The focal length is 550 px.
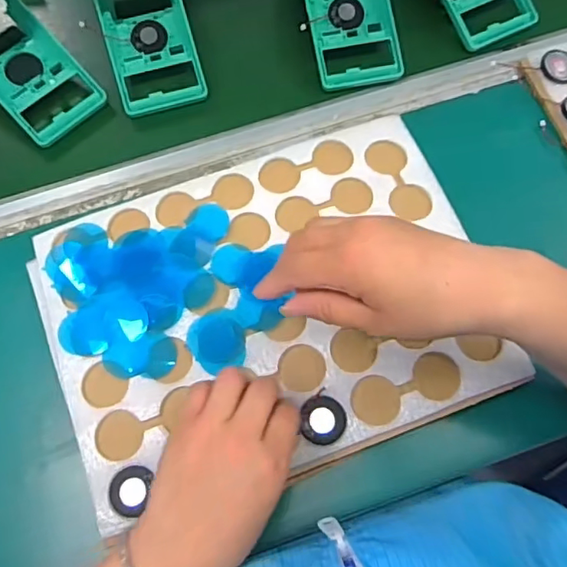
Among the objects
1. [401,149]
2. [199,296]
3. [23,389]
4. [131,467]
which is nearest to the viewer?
[131,467]

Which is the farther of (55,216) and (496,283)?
(55,216)

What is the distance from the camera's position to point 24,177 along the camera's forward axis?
1.717 ft

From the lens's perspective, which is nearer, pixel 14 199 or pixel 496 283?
pixel 496 283

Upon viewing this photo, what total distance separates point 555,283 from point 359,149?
228mm

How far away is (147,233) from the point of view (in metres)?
0.438

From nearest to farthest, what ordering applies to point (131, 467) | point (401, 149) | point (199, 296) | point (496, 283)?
point (496, 283) → point (131, 467) → point (199, 296) → point (401, 149)

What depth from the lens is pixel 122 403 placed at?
39.2 cm

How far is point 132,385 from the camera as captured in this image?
39.5cm

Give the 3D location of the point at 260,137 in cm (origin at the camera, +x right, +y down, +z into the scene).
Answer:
(-2.1, -13.6, 51.0)

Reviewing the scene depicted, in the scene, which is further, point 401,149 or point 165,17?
point 165,17

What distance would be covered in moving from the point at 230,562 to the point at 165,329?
174 mm

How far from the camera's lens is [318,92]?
20.82 inches

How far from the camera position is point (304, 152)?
463 mm

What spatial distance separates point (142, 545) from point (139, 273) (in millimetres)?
203

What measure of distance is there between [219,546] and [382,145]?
0.334m

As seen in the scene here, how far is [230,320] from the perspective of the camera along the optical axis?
408 millimetres

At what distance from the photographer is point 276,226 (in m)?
0.438

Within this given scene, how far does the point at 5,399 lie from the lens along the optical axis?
1.897 ft

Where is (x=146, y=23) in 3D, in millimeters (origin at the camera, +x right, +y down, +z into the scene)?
(-135, -258, 541)

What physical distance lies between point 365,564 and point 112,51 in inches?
19.10

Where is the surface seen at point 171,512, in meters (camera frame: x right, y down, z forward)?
(-0.060, 0.124, 0.294)

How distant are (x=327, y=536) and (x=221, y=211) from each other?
256mm
